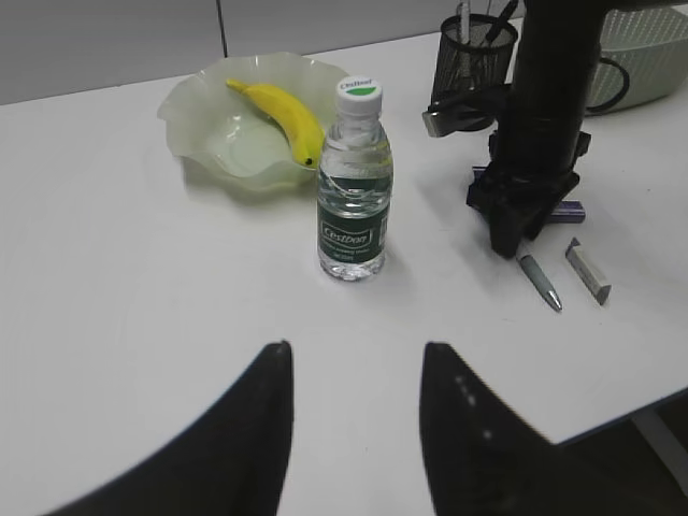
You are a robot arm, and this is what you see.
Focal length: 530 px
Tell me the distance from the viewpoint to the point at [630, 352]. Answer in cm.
41.2 cm.
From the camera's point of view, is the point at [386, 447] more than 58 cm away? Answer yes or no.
No.
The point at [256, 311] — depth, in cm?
42.9 cm.
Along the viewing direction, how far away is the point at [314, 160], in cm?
48.3 cm.
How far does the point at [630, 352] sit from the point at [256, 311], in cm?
29.4 cm.
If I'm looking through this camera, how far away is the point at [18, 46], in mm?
580 mm.
